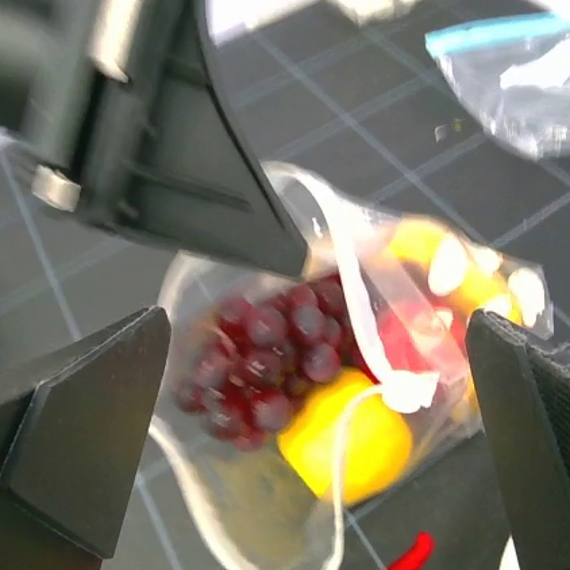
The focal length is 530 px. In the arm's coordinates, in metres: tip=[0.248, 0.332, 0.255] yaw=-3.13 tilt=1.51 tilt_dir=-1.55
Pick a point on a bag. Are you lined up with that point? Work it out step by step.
Bag: at (293, 412)
Spot straight below the gripper: (348, 480)
Offset right in the picture ≈ -0.029 m
Offset up in the picture ≈ 0.031 m
Picture right, in the arm's axes = (cos(yaw), sin(yaw)) = (cos(-3.13), sin(-3.13)) = (-1.000, -0.012)
Picture up, in the arm's axes = (-sin(yaw), cos(yaw)) = (0.012, -1.000)
Move = offset right · picture right + offset up · picture up = -0.029 · (-1.000, -0.012) + 0.031 · (0.012, -1.000) = (0.029, -0.031) m
Target = tip + move = (0.248, 0.332) + (0.029, -0.031) = (0.277, 0.301) m
Distance to move = √(0.029² + (-0.031)²) = 0.042 m
Lined up (within 0.02 m)? 0.042 ≥ 0.02, so no
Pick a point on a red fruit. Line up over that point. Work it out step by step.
Red fruit: at (320, 362)
Spot straight below the gripper: (348, 480)
Offset right in the picture ≈ -0.011 m
Offset up in the picture ≈ 0.049 m
Picture right, in the arm's axes = (cos(yaw), sin(yaw)) = (cos(-3.13), sin(-3.13)) = (-1.000, -0.012)
Picture up, in the arm's axes = (-sin(yaw), cos(yaw)) = (0.012, -1.000)
Move = offset right · picture right + offset up · picture up = -0.011 · (-1.000, -0.012) + 0.049 · (0.012, -1.000) = (0.012, -0.049) m
Target = tip + move = (0.248, 0.332) + (0.012, -0.049) = (0.260, 0.283) m
Distance to move = √(0.012² + (-0.049)²) = 0.050 m
Lined up before the move (within 0.02 m)? 0.050 ≥ 0.02, so no
